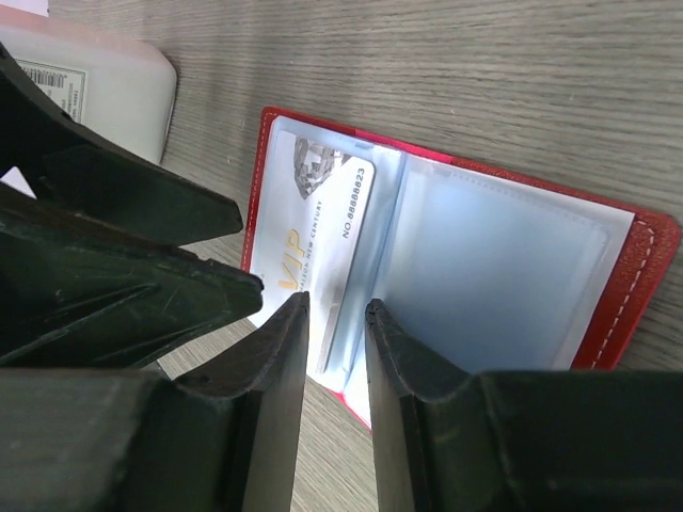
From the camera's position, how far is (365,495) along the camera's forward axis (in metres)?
0.167

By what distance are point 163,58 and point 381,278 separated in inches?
8.40

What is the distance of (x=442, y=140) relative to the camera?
0.425ft

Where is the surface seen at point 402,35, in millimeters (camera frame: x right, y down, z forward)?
(20, -73, 137)

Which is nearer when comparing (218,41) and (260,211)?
(260,211)

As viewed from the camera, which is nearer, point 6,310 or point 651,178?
point 651,178

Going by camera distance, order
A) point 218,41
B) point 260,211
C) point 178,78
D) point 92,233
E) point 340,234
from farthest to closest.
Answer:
1. point 178,78
2. point 218,41
3. point 260,211
4. point 340,234
5. point 92,233

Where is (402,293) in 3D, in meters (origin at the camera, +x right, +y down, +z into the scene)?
(0.020, 0.013, 0.139)

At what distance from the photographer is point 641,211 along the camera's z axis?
9.3 cm

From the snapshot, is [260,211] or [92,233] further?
[260,211]

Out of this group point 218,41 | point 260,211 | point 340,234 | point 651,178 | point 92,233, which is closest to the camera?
point 651,178

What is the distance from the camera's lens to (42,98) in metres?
0.163

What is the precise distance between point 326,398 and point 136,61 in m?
0.216

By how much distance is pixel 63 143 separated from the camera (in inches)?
6.37

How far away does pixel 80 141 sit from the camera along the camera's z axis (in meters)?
0.163

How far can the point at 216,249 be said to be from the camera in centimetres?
24.2

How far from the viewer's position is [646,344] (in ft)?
0.312

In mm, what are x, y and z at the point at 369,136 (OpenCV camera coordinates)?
(10, -43, 150)

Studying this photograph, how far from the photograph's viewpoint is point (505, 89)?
0.374ft

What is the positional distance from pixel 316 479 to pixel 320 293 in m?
0.093

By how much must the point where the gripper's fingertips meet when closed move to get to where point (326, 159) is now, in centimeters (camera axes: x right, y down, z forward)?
(-0.3, -5.3, 0.3)

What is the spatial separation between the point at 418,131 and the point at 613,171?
2.29 inches

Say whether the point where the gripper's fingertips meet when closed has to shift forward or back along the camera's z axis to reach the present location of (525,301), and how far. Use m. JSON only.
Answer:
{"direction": "back", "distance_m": 0.039}

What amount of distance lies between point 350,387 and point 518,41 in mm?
128

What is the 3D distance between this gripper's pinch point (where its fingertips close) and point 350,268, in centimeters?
1.5

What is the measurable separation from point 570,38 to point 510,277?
0.201 ft

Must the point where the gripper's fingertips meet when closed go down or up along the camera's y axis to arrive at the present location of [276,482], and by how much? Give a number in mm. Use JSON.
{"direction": "down", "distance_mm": 28}
